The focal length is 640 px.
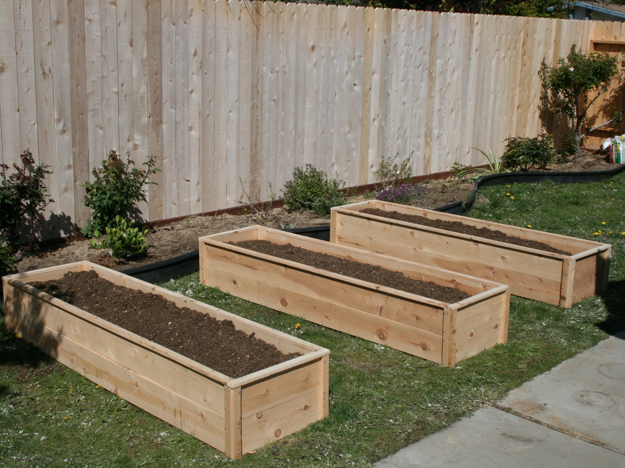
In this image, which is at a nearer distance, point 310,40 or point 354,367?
point 354,367

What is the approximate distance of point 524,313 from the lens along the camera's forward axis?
18.9ft

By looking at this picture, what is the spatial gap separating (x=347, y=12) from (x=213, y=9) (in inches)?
86.9

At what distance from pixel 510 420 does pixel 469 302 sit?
100 cm

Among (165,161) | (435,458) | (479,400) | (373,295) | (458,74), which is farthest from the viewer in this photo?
(458,74)

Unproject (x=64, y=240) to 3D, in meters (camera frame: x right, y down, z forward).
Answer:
(-2.57, 0.07, 6.61)

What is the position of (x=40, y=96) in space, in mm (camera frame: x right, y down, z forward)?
(-2641, -1337, 6192)

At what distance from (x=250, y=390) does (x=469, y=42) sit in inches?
348

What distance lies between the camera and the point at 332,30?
8710mm

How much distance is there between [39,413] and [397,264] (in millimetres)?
3298

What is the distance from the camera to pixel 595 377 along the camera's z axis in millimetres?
4611

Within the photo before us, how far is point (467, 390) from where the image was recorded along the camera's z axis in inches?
172

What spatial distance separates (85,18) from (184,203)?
2.29 m

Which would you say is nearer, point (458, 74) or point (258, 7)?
point (258, 7)

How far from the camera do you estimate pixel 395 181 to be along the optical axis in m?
9.84

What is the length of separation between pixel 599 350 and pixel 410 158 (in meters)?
5.49

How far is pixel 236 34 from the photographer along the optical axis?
25.2 feet

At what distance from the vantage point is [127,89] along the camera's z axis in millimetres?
6840

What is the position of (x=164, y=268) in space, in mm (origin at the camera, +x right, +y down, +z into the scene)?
(-1430, 337, 6176)

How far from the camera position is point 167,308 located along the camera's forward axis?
4861mm

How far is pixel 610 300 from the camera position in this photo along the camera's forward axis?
20.1 feet

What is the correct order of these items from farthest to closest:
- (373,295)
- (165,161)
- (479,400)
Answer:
(165,161), (373,295), (479,400)

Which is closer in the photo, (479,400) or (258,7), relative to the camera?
(479,400)
